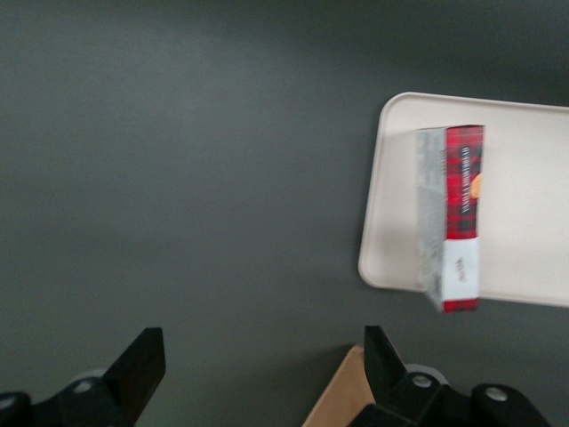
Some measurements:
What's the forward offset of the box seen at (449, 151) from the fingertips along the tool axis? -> It's 19.5 cm.
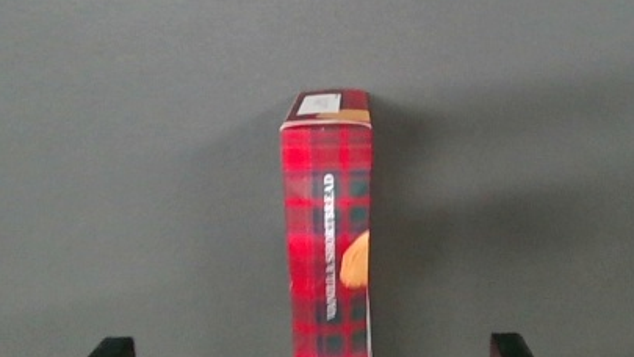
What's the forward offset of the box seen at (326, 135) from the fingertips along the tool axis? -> It's 11.1 cm.
